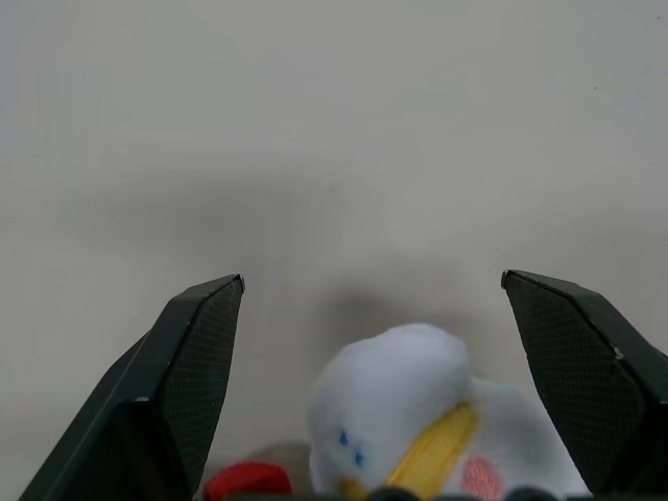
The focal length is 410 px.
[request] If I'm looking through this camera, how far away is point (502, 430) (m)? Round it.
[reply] 0.11
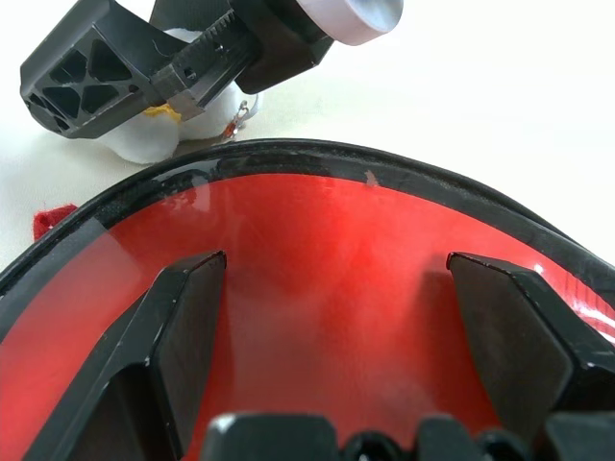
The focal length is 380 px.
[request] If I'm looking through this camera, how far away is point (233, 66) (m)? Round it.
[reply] 0.10
